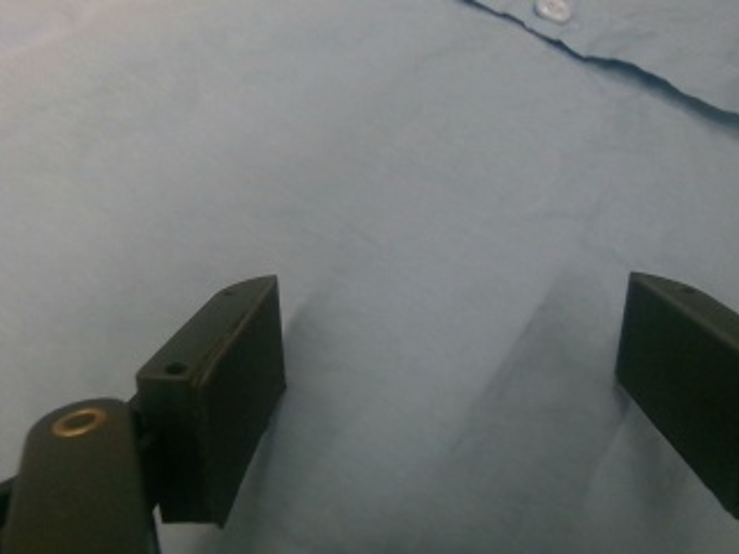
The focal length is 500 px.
**What's the camera's distance to the surface at (123, 296) in centimeters? Just the number.**
11.6

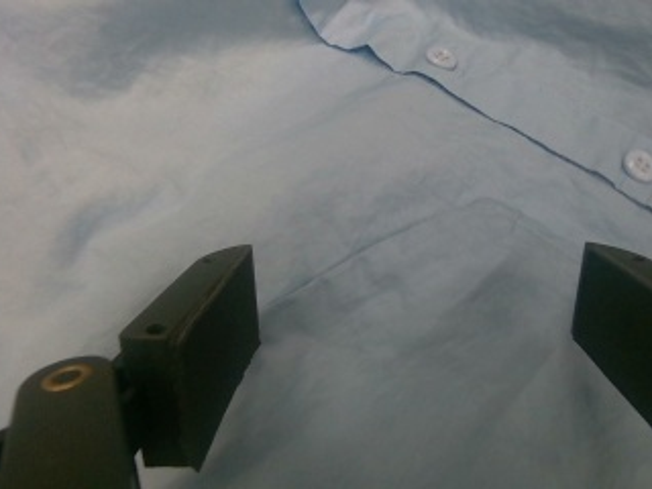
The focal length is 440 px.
**What's the camera's distance to the surface at (94, 249) in centimeters? Just the number.**
13.2

